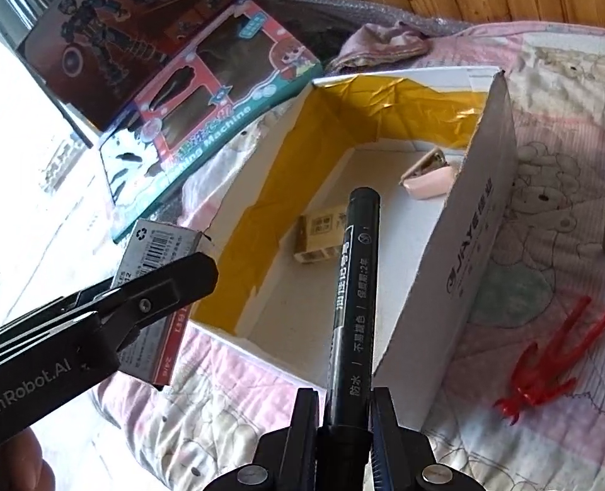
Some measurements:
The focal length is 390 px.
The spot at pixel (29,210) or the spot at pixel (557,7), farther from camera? the spot at pixel (29,210)
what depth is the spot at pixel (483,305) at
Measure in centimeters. 30.7 centimetres
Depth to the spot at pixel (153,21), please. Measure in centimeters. 69.6 centimetres
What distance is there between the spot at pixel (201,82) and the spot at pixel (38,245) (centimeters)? 481.8 centimetres
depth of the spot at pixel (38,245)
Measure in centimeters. 423.8 centimetres
